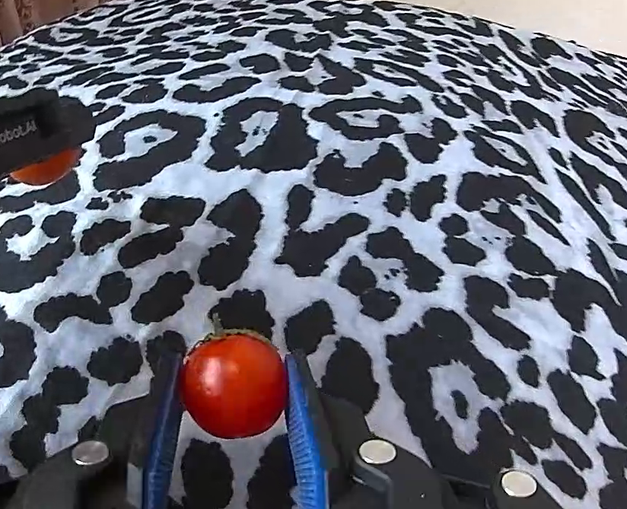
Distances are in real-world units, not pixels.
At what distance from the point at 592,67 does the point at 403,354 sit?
400 mm

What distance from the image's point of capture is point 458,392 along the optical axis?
17.6 cm

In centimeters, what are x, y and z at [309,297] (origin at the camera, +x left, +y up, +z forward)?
(0.2, -1.9, 20.7)

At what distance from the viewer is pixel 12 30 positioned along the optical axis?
63.1 cm

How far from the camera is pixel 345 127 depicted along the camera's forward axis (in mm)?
285

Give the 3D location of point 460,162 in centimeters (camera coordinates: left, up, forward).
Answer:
(-9.0, 5.4, 26.9)

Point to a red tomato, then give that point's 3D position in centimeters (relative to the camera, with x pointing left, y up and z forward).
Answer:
(232, 389), at (1.9, -3.2, 10.7)

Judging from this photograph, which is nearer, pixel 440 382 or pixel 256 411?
pixel 256 411

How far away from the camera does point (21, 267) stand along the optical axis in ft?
0.68

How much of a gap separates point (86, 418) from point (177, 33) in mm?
376

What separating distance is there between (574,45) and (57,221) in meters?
0.53

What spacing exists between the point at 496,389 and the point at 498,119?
205 mm

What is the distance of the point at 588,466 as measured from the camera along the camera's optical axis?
0.15 meters

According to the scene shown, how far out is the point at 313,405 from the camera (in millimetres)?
95

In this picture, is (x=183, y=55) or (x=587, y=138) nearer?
(x=587, y=138)

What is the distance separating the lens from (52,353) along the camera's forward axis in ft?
0.58

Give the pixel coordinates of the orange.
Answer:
(43, 168)

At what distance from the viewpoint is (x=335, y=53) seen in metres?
0.37

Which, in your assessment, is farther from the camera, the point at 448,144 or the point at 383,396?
the point at 448,144
